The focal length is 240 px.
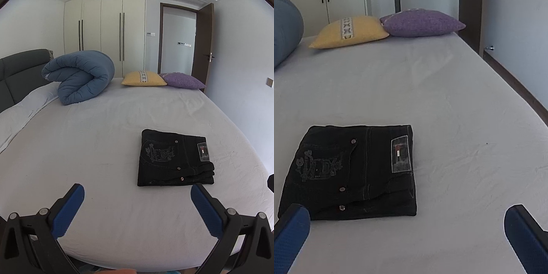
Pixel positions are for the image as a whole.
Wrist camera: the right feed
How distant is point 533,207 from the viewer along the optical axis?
366 mm

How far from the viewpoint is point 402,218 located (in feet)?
1.19

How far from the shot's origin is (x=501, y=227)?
0.34 m

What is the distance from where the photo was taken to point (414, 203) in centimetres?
37.2
